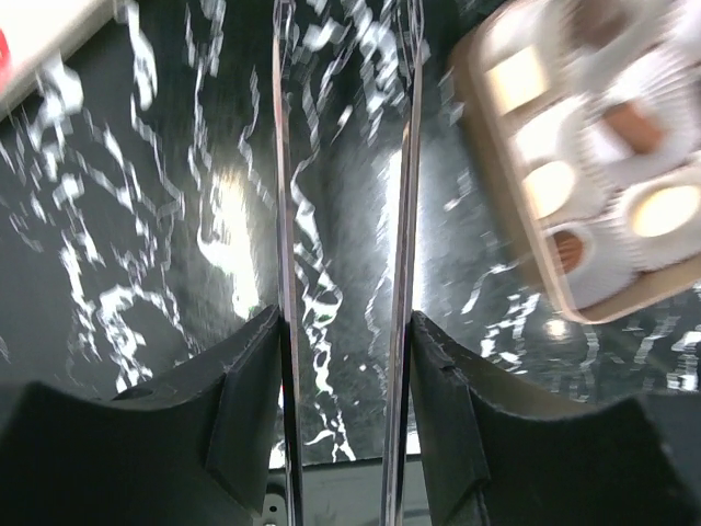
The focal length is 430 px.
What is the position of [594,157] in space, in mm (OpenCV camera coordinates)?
(156, -71, 273)

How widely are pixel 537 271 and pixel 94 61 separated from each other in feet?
0.973

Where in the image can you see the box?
(498, 197)

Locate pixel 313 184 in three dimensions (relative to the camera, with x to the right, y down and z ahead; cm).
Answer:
(-2.5, -5.4, 27.8)

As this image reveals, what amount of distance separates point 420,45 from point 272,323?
212 mm

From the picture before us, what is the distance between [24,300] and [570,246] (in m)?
0.371

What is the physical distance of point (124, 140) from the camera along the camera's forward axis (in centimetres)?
26.4

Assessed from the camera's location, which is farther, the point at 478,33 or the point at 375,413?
the point at 375,413

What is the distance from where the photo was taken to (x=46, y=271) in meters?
0.283

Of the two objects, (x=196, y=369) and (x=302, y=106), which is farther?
(x=302, y=106)

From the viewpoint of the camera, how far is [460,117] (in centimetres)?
27.1

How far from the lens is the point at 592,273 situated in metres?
0.286

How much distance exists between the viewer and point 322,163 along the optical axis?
0.275 m

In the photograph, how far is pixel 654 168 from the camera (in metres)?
0.264

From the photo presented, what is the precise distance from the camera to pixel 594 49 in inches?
9.80

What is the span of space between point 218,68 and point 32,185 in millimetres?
141

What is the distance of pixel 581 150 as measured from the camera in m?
0.256

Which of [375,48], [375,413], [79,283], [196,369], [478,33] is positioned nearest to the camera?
[196,369]
